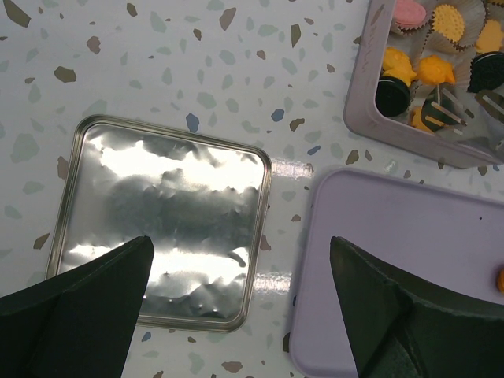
**Question:** After mirroring the image left-to-right, which would appear higher, the black cookie at <392, 98> or the yellow-orange cookie at <449, 24>?
**Answer:** The yellow-orange cookie.

**Question:** Would at least one of these be false in the camera view: 'the yellow-orange cookie at <449, 24> is right of the gripper', 'the gripper is left of the yellow-orange cookie at <449, 24>'?
**Answer:** No.

